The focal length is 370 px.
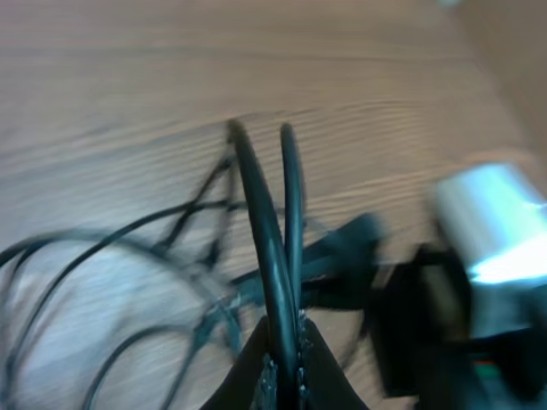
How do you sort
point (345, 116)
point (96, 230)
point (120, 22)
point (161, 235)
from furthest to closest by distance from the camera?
1. point (345, 116)
2. point (120, 22)
3. point (161, 235)
4. point (96, 230)

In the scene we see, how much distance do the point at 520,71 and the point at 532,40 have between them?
2.27 inches

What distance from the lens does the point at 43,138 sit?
0.337 meters

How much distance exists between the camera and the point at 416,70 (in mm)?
651

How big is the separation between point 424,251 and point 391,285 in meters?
0.031

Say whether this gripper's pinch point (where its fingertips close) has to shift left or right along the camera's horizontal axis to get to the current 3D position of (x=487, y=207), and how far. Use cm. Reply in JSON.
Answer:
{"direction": "right", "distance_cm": 5.8}

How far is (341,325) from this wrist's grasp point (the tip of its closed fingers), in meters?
0.317

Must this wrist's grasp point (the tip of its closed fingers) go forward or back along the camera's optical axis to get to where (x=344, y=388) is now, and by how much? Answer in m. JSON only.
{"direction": "back", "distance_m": 0.035}

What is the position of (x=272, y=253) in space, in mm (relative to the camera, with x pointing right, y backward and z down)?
(0, -84, 11)

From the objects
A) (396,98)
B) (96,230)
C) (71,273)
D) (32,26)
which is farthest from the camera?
(396,98)

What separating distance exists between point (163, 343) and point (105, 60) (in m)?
0.289

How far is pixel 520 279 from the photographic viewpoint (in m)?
0.092

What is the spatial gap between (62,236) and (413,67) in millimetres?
605

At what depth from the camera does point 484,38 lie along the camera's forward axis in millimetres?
759

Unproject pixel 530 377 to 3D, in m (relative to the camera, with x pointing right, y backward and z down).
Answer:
(0.093, -0.127, 0.062)

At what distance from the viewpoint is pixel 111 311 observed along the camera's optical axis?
306mm

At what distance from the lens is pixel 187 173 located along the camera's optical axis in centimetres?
38.3

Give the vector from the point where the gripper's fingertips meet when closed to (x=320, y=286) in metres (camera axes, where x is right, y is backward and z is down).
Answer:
(0.021, -0.100, 0.009)

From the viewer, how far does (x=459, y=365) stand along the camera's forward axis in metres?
0.131

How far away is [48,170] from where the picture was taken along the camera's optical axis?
32.8cm

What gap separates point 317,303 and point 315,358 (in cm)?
13.2

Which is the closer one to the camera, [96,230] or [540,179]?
[96,230]

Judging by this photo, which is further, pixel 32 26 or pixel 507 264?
pixel 32 26

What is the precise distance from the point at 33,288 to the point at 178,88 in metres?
0.245

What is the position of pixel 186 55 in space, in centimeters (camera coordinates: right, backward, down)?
(-10.2, -44.1, -17.6)

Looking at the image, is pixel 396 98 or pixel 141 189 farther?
pixel 396 98

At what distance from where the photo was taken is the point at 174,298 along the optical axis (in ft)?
1.085
